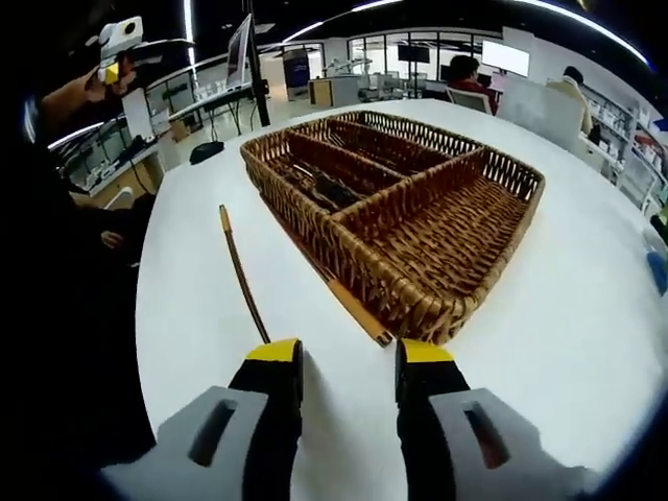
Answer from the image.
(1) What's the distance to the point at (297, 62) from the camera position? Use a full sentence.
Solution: The range from the camera to the point at (297, 62) is 4.87 m.
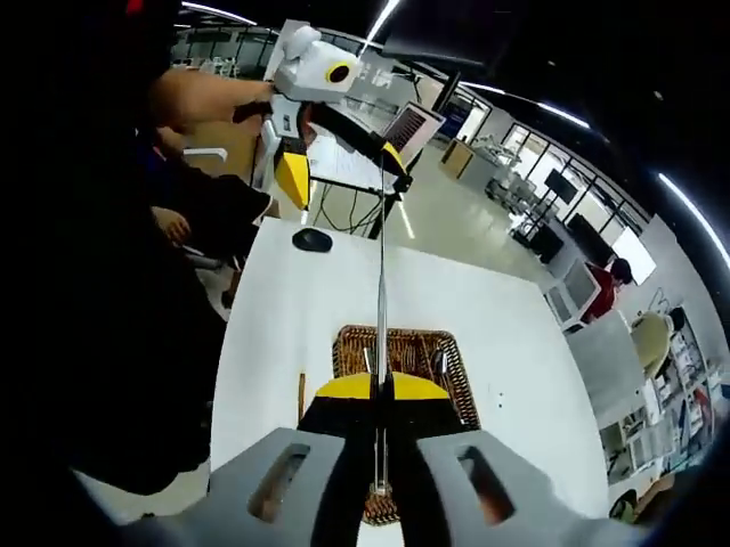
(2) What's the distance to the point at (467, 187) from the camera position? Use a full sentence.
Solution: The range from the camera to the point at (467, 187) is 5.00 m.
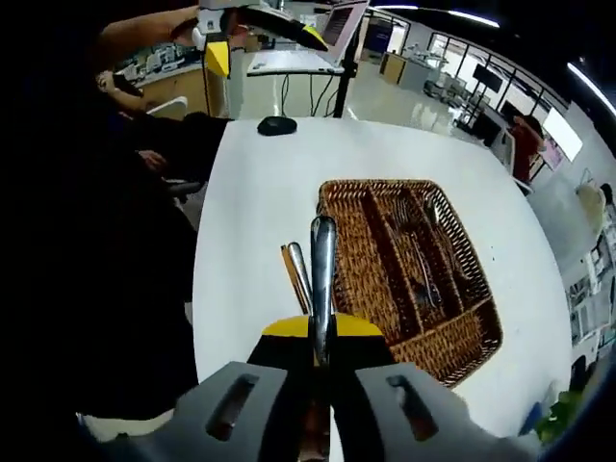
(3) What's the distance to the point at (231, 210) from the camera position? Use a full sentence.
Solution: The range from the camera to the point at (231, 210) is 0.33 m.
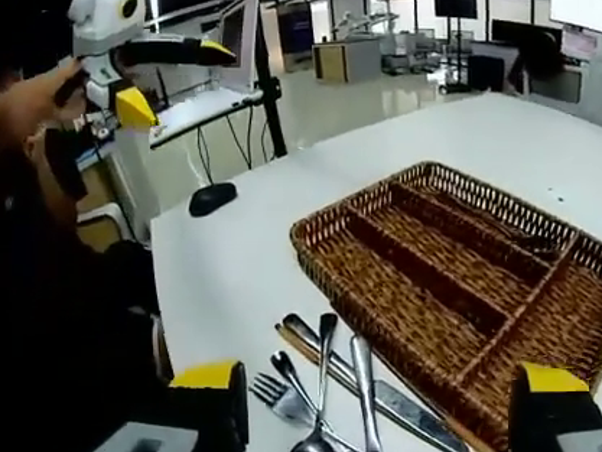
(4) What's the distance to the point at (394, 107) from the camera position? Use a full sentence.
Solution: The range from the camera to the point at (394, 107) is 3.47 m.
